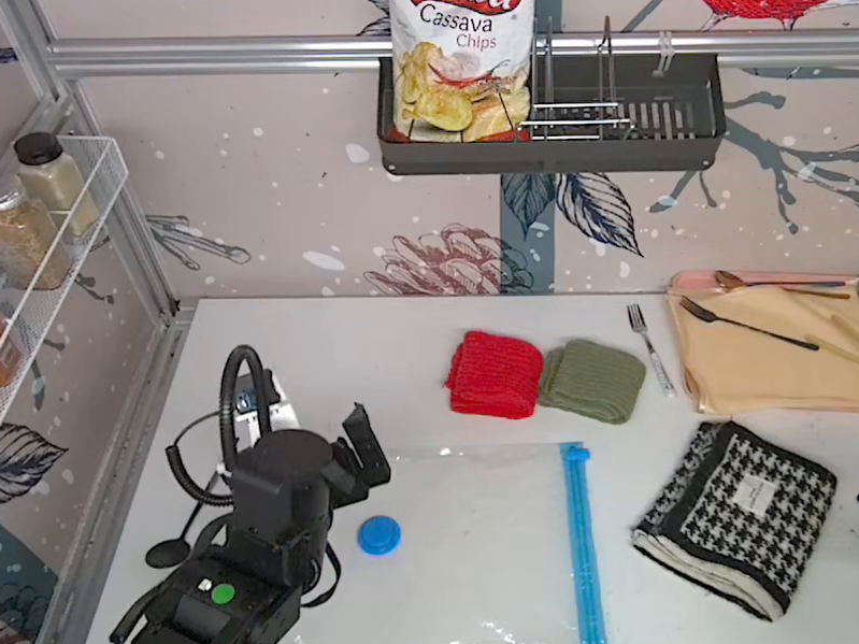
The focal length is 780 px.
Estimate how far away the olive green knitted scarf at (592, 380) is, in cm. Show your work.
Real size: about 13.8 cm
Endpoints: (544, 367), (641, 392)
Size in the image = sqrt((641 - 544)^2 + (392 - 367)^2) = 100 px
Distance from the camera = focal length * real size / size in the image = 780 * 13.8 / 100 = 107.6 cm
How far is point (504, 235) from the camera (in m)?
1.213
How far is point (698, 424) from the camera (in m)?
1.070
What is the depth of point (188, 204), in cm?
115.9
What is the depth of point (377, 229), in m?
1.204
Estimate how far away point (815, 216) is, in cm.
121.0
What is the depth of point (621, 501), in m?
0.995
